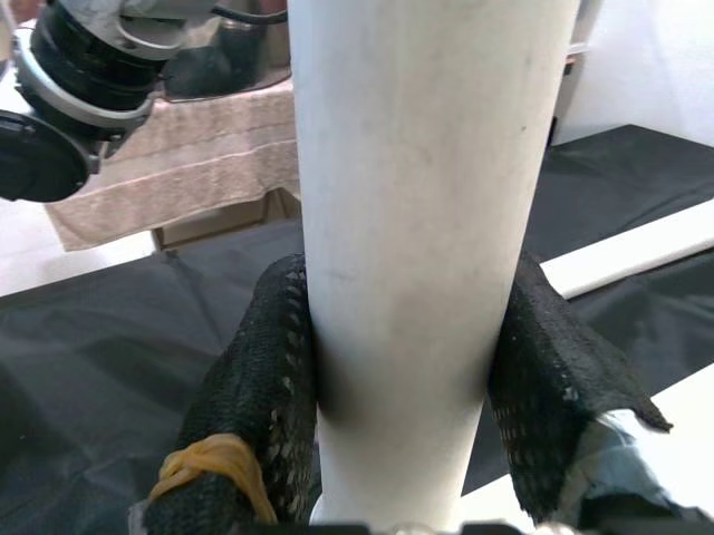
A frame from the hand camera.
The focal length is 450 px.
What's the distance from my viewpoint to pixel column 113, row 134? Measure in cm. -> 27.5 centimeters
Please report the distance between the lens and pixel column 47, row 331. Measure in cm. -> 28.6 centimeters
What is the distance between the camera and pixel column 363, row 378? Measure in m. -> 0.073 meters
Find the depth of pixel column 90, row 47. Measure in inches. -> 9.3 inches
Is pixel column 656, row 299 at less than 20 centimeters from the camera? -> No
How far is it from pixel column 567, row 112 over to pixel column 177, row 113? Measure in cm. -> 62.8 centimeters
